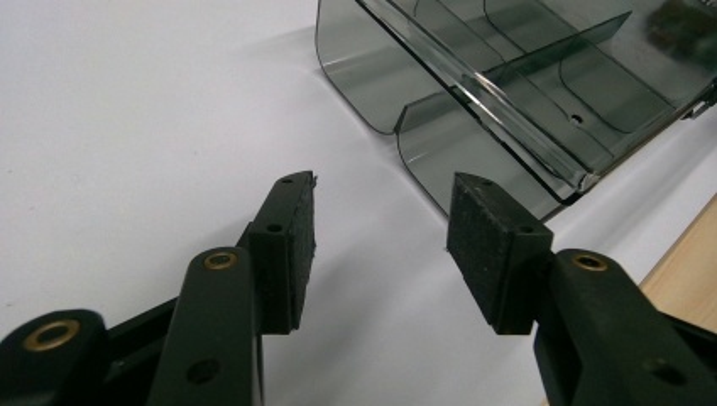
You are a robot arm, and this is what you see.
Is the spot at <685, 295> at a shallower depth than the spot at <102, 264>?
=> No
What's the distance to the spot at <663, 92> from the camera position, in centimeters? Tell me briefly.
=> 21.8 centimeters from the camera.
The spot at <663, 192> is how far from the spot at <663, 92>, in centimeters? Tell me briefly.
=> Around 7.9 centimeters, point to point.
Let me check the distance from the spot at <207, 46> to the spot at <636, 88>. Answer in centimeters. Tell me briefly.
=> Approximately 24.1 centimeters.
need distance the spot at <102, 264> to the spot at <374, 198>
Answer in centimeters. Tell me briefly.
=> 9.3 centimeters or so.
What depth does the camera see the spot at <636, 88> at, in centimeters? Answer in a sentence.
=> I'd estimate 21.7 centimeters.
